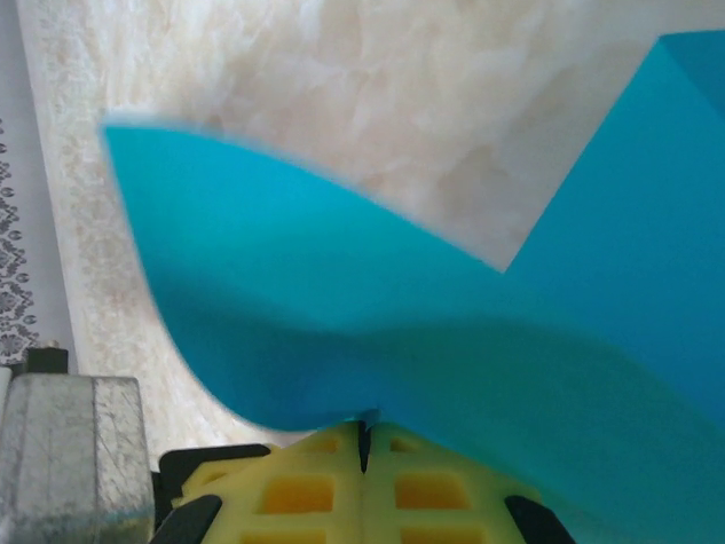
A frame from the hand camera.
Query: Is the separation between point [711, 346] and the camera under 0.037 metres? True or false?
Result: false
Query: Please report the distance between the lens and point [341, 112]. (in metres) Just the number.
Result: 0.147
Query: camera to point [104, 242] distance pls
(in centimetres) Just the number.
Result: 40.9
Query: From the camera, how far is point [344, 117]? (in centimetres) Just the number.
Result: 14.6
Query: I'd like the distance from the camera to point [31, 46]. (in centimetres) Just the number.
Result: 54.9
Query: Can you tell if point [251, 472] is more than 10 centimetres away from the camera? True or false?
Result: false
